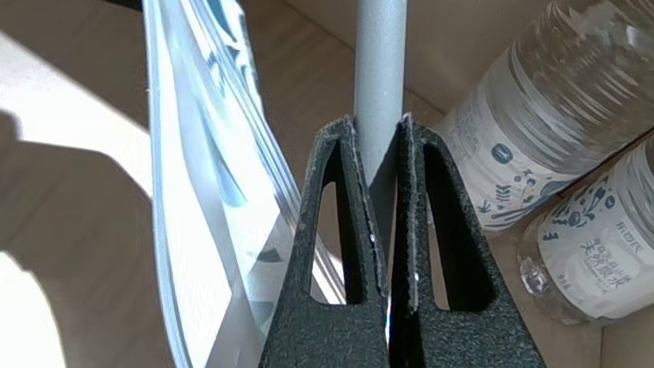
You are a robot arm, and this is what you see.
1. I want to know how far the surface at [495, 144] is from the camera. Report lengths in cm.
Depth: 26.0 centimeters.
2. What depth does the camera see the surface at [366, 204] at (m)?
Its depth is about 0.102 meters.
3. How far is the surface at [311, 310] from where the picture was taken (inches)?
Its depth is about 3.2 inches.
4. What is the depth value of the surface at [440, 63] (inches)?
The depth is 13.8 inches.
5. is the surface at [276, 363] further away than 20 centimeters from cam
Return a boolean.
false
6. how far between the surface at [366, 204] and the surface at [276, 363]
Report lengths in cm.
3.7 centimeters
